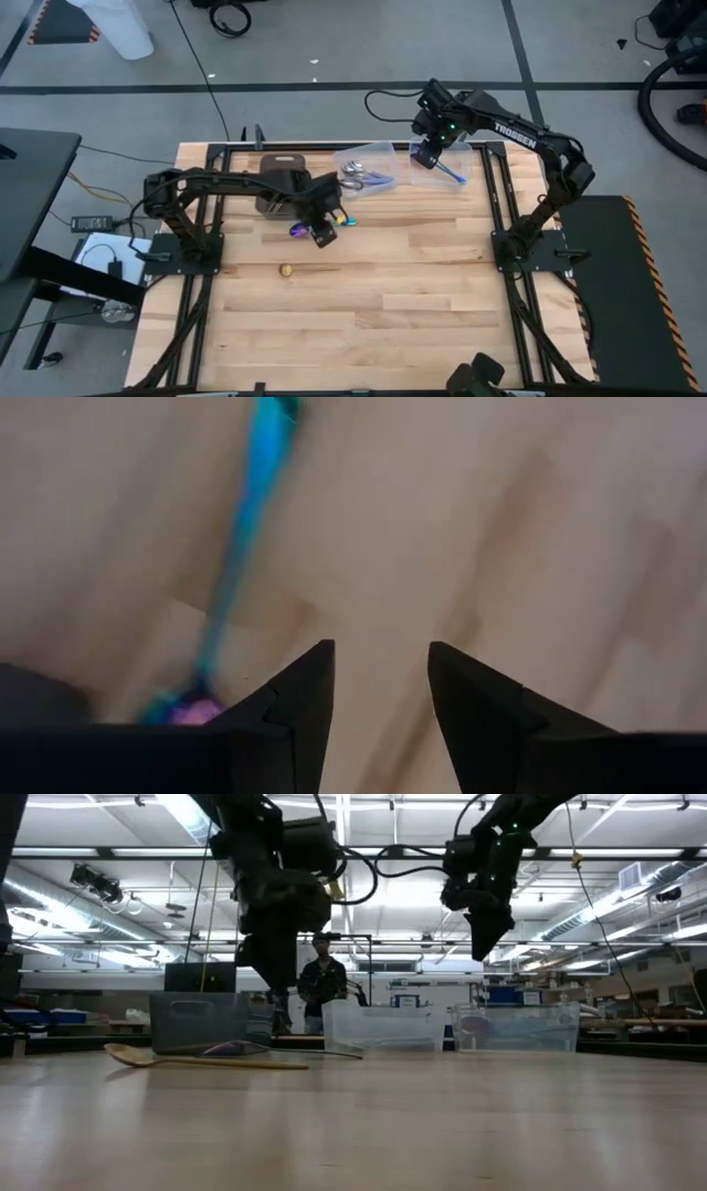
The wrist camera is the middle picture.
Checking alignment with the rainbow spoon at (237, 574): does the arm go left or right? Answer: left
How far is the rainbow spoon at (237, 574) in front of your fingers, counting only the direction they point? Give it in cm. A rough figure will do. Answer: 6 cm
